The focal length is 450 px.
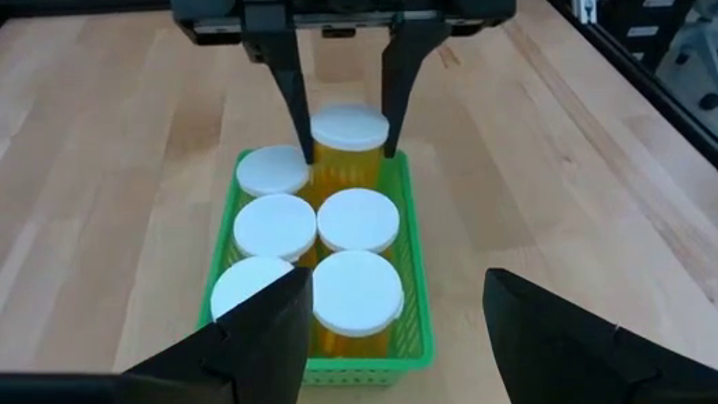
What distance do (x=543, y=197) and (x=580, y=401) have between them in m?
0.316

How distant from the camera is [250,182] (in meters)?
0.264

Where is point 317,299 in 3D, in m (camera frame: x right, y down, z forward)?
(-0.020, 0.046, 0.209)

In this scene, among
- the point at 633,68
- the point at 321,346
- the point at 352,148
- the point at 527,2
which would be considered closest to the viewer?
the point at 321,346

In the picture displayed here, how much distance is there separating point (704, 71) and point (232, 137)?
2.453 m

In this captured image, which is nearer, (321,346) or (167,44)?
(321,346)

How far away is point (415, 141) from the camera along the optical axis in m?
0.404

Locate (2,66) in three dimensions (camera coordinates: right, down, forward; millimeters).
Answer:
(-397, -150, 479)

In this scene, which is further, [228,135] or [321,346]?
[228,135]

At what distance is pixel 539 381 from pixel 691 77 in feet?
8.322

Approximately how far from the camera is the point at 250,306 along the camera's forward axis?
8.2 centimetres

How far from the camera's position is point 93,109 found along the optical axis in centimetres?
42.8

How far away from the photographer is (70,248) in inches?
12.21

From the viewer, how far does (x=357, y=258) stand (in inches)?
8.93

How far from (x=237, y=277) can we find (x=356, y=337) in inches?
2.56

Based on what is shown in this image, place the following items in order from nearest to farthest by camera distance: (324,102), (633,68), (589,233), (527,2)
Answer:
(589,233) → (324,102) → (633,68) → (527,2)

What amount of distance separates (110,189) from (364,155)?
225 mm

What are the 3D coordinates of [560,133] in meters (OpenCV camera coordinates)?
(0.186, -0.064, 0.418)

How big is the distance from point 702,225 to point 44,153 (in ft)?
1.775

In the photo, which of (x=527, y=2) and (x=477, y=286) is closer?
(x=477, y=286)

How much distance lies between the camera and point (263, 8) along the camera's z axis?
0.764 feet

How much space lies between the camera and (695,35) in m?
2.080

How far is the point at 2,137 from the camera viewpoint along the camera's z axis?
0.395 m
